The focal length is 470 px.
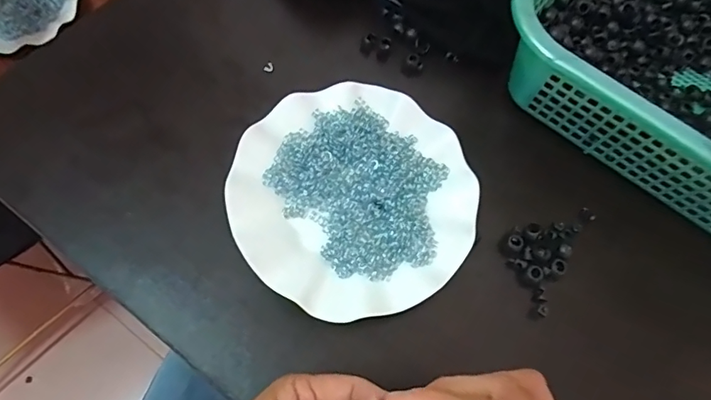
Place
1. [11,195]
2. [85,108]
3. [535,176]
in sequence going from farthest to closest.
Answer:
[535,176]
[85,108]
[11,195]

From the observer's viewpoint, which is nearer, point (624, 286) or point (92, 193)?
point (92, 193)

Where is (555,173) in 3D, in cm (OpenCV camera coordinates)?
(17.9, -2.4, 41.9)

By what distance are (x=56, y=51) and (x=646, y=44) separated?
536 mm

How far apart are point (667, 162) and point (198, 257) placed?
356mm

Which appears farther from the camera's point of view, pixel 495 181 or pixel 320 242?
pixel 495 181

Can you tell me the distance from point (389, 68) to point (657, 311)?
1.044 feet

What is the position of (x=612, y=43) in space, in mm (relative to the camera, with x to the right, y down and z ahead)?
(234, -143, 427)

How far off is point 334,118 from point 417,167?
0.257ft

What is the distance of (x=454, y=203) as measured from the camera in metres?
0.362

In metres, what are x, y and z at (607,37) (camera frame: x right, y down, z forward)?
(0.229, -0.148, 0.425)

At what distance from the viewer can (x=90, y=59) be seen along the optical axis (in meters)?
0.407

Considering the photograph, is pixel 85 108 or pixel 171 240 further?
pixel 85 108

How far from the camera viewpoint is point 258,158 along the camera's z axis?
36.0 cm

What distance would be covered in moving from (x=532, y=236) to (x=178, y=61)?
334mm

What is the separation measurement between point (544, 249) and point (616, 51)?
20.8cm

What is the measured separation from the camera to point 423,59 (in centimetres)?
43.6

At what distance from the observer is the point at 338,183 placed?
0.365 metres

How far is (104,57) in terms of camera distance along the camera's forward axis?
0.407 m

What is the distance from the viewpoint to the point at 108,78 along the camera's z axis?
402mm

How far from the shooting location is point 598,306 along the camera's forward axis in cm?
40.3

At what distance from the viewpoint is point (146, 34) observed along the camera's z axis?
41.1 centimetres

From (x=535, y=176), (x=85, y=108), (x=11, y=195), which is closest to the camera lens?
(x=11, y=195)
